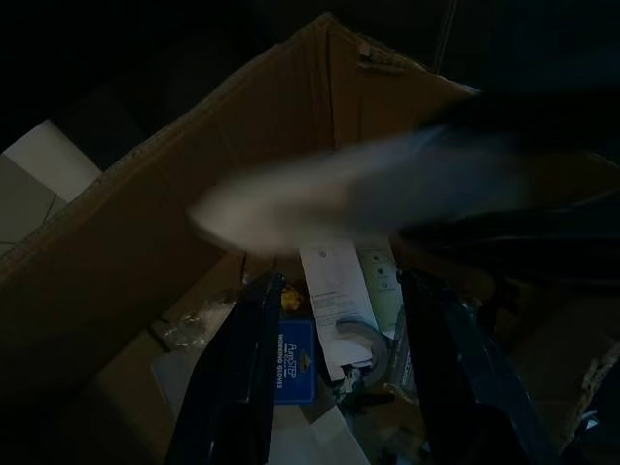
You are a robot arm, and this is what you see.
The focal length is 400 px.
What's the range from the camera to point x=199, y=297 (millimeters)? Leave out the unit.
385
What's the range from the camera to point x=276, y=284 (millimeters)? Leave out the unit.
99
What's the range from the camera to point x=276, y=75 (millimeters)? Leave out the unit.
328
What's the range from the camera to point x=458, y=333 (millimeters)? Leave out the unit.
76
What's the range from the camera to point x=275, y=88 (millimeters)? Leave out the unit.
335
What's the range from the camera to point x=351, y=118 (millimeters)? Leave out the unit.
398
